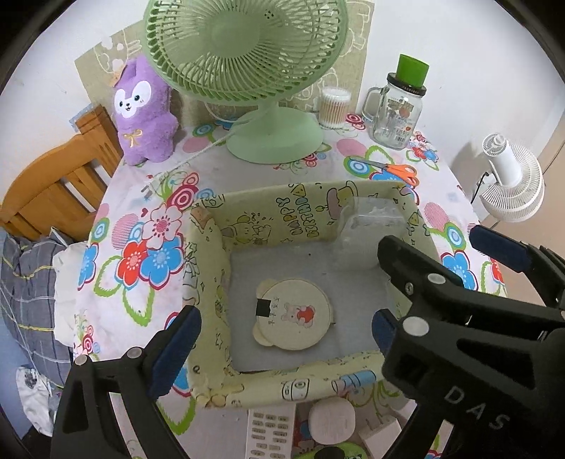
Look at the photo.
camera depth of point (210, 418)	6.6 in
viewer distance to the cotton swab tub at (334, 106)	13.0 in
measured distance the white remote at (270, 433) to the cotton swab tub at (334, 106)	18.9 in
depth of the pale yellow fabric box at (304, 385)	4.3 in
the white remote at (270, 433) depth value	5.7 in
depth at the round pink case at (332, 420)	6.1 in
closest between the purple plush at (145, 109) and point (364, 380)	point (364, 380)
